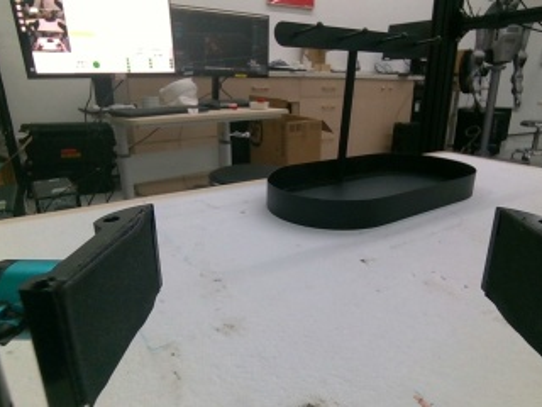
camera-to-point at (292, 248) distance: 0.336m.
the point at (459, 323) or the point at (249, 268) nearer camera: The point at (459, 323).
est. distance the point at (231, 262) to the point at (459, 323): 0.175m.
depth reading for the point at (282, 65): 2.579m.
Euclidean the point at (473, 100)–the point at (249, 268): 3.264m.
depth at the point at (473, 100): 2.948m.
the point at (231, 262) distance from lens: 0.309m.
